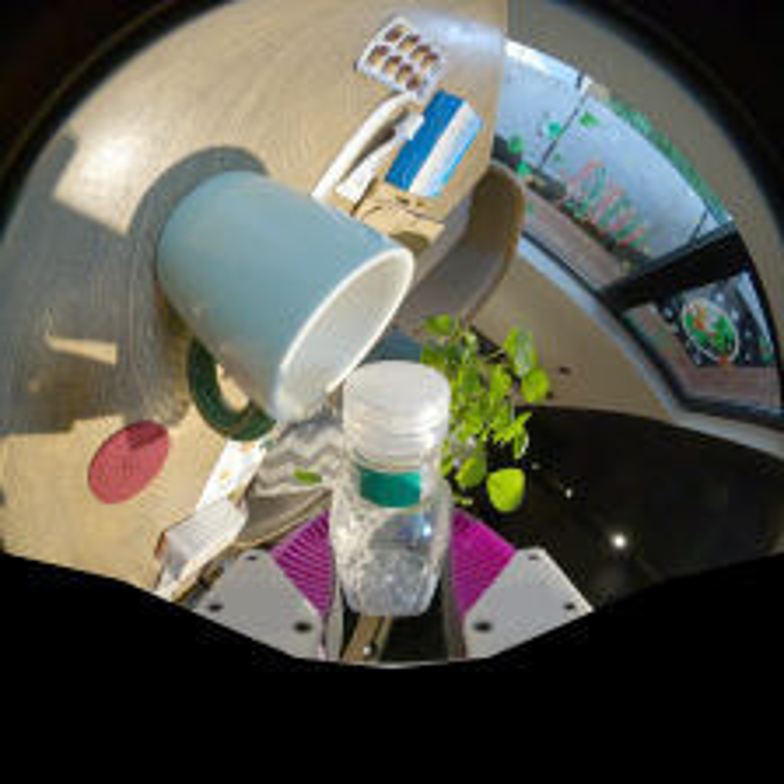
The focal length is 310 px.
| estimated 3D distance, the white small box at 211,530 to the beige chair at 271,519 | 1000 millimeters. |
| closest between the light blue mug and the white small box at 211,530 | The light blue mug. |
